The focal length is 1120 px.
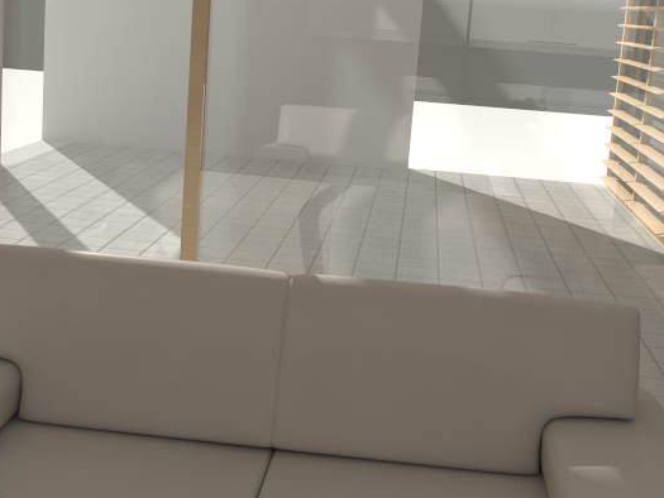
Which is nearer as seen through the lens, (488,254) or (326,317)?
(326,317)

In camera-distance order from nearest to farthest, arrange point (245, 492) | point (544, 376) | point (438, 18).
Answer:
point (245, 492)
point (544, 376)
point (438, 18)

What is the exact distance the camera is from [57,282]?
9.46 feet

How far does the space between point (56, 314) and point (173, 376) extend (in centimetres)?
35

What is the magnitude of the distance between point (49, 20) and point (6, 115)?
1.14 feet

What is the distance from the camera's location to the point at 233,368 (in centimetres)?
282

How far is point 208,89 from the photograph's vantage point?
3581 millimetres

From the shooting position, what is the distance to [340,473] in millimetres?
2720

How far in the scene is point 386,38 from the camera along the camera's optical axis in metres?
3.50

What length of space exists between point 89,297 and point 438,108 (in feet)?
4.25

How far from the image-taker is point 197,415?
2807mm

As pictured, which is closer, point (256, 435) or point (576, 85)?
point (256, 435)

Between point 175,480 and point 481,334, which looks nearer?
point 175,480

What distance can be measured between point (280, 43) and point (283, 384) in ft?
4.03

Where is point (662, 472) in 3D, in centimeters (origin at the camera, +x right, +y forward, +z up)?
(73, 250, -49)

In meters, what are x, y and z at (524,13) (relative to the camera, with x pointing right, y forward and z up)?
(0.59, 3.45, 0.73)

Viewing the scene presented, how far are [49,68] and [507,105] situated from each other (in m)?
1.48

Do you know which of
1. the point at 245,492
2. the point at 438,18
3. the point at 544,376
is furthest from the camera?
the point at 438,18

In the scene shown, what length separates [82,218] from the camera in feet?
12.2

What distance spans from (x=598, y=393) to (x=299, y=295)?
0.78m

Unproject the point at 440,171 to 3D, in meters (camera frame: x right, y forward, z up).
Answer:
(0.35, 3.57, 0.25)

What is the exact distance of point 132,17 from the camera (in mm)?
3578

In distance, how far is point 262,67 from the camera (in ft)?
11.6
